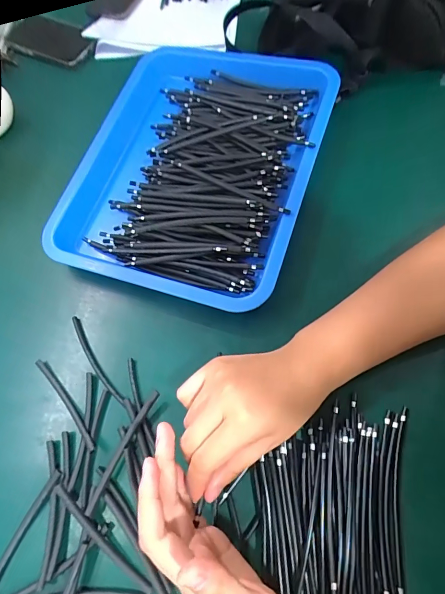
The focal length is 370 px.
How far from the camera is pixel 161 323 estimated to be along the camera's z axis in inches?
15.52

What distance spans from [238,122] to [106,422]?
0.36m

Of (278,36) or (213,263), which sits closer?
(213,263)

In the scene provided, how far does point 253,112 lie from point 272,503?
414mm

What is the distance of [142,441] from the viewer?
1.133 feet

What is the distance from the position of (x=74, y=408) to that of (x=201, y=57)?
1.502 ft

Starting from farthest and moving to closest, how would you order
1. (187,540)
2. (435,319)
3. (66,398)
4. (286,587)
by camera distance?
(66,398), (435,319), (286,587), (187,540)

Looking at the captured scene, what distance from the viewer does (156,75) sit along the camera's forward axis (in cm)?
51.1

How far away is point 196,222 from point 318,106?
0.23m

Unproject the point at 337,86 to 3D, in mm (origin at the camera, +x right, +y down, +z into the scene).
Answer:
(134, -245, 435)

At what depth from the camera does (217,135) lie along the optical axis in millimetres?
432

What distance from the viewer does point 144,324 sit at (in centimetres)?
39.8

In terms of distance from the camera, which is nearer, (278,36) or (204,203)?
(204,203)

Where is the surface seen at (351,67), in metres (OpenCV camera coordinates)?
(0.158, -0.281, 0.460)

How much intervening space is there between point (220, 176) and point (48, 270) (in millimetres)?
238

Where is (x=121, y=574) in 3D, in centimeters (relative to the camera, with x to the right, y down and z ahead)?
(-8.2, 22.6, 30.6)

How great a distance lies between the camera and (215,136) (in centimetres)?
43.2

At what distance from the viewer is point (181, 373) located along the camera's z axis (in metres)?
0.38

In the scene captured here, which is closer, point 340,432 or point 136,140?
point 340,432

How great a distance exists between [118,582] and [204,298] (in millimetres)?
246

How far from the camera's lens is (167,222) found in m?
0.40

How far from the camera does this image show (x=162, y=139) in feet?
1.51

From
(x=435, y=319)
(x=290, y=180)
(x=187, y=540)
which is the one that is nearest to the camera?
(x=187, y=540)
